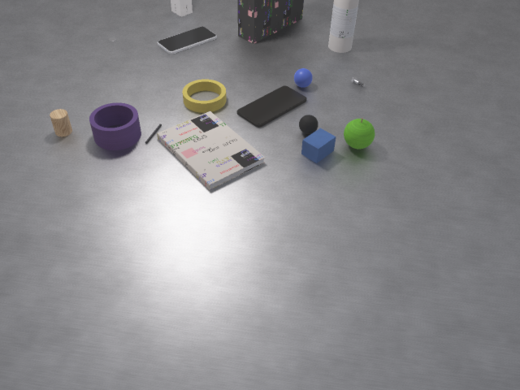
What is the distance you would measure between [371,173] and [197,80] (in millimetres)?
452

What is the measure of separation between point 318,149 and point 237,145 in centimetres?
16.0

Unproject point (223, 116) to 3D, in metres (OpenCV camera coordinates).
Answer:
(-0.078, -0.169, 1.136)

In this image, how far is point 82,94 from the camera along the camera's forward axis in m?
1.184

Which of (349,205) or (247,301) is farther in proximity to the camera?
(349,205)

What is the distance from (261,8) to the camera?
1.317 metres

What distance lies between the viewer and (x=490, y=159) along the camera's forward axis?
1.052m

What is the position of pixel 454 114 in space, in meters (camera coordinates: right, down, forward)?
(0.428, -0.178, 1.161)

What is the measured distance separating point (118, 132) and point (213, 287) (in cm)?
38.9

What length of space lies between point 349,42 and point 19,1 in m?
0.947

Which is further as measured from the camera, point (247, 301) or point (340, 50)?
point (340, 50)

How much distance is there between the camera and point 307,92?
3.971 ft

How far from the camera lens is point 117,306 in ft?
2.588

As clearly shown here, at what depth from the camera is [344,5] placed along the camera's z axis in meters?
1.256

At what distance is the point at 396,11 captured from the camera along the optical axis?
1516 mm

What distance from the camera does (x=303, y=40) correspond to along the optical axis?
1.385 meters

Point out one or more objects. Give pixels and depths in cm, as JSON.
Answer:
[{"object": "ball", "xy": [303, 77], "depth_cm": 119.2}, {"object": "phone", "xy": [271, 106], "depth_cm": 115.4}]

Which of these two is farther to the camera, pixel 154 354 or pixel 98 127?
pixel 98 127
